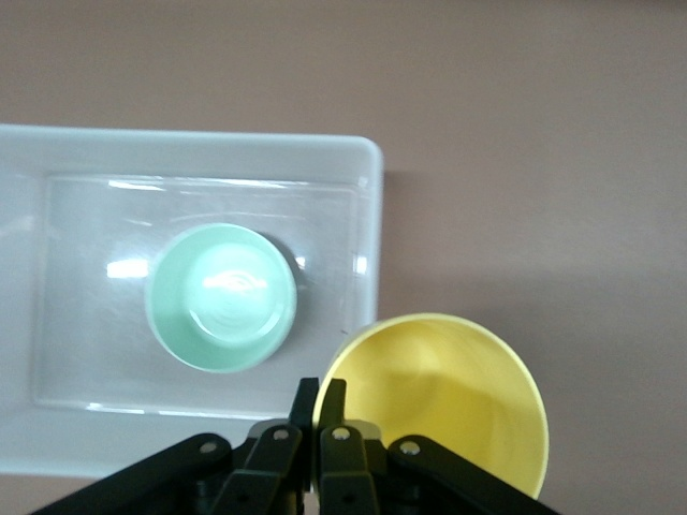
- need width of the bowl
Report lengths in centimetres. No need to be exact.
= 12
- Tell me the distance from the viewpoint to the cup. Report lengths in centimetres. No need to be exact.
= 19
